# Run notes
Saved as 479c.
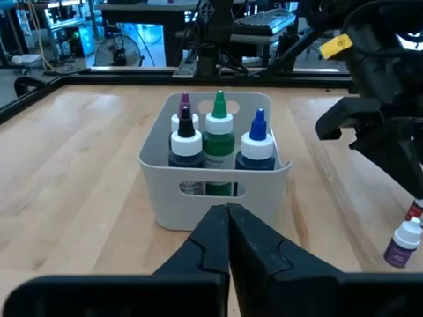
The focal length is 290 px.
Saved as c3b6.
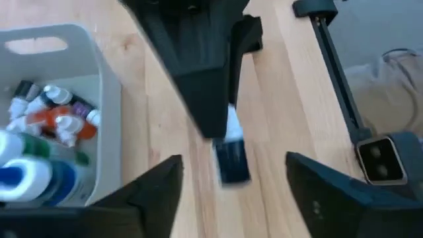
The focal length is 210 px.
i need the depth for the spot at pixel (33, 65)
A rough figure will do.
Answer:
10 in
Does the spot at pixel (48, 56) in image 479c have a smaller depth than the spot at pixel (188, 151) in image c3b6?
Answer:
no
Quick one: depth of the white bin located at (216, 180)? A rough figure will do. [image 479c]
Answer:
10 in
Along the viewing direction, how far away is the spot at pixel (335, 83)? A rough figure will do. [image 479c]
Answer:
27 in
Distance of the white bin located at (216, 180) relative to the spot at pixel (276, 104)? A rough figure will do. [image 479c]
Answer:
16 in
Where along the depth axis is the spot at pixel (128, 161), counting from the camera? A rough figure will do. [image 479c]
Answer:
16 in
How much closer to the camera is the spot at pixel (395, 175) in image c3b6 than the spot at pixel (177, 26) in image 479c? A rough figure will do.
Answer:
34 in
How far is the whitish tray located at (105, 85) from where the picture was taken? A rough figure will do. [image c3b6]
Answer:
8 in
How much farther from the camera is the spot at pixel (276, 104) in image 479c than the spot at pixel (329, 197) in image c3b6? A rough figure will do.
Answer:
21 in
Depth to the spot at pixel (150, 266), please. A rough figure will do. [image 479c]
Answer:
10 in
